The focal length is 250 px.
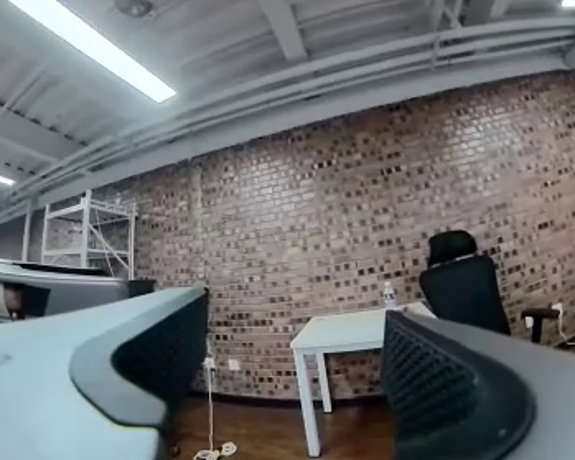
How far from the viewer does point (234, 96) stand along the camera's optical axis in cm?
184.5

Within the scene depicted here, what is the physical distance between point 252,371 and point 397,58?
2.676m

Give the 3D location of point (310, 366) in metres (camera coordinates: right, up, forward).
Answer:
(0.163, -1.017, 1.796)

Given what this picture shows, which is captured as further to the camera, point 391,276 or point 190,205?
point 190,205

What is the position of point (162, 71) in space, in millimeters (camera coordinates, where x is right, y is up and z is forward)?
(-1147, 1354, 1770)

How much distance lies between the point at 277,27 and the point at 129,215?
91.74 inches

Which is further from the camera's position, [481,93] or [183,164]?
[183,164]

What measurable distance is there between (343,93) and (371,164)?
0.705 metres

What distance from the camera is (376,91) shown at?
1812 millimetres

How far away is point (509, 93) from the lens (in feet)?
4.767

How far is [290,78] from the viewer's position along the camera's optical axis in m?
1.737

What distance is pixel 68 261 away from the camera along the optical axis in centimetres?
256.6

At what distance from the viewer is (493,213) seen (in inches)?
59.26

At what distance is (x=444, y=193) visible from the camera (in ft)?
5.346

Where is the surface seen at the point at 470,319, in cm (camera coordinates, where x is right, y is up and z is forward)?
(98.8, -53.8, 119.7)

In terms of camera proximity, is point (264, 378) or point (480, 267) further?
point (264, 378)

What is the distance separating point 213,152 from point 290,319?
1.647 metres

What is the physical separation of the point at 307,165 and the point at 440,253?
1188 millimetres

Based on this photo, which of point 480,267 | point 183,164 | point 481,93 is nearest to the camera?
point 480,267

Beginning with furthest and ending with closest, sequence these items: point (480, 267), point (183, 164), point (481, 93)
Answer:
point (183, 164)
point (481, 93)
point (480, 267)

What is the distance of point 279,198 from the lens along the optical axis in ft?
6.640

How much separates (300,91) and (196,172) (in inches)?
49.95

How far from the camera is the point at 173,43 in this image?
1.490 m
